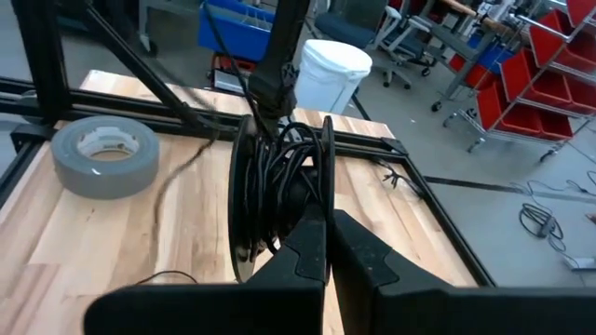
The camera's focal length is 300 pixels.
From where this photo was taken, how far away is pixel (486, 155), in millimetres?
2949 millimetres
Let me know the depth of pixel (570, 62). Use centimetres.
241.4 centimetres
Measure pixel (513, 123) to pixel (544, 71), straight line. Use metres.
0.519 metres
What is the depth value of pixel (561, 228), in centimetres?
238.3 centimetres
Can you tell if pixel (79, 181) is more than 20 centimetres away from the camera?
yes
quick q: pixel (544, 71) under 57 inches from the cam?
no
